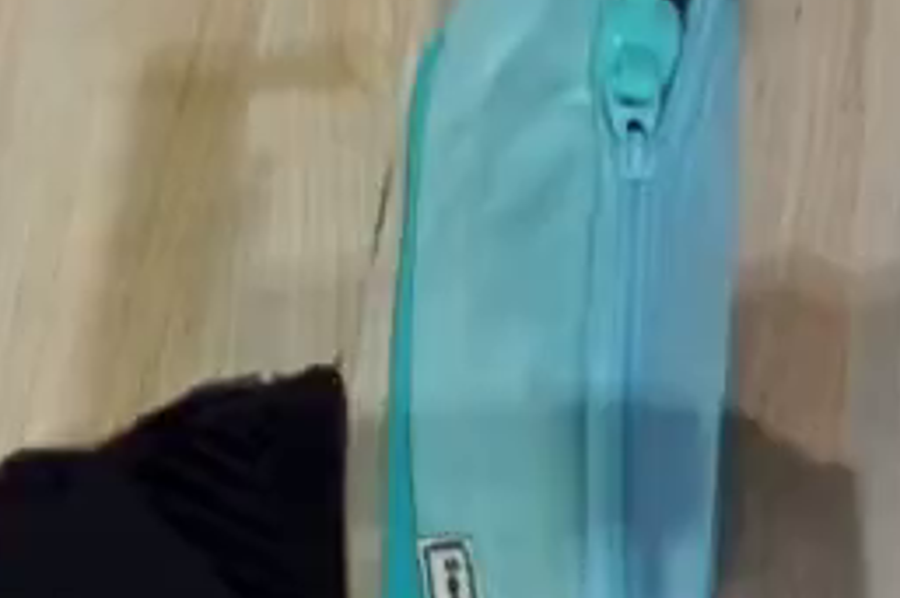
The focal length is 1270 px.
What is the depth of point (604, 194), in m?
0.28
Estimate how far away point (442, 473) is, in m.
0.31
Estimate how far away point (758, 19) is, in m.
0.38
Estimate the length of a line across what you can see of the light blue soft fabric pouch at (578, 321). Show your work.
Real span ~ 8.3 cm
Edge pixels: (399, 312), (731, 329)
Apparent span = sqrt((731 - 399)**2 + (329 - 312)**2) = 332 px
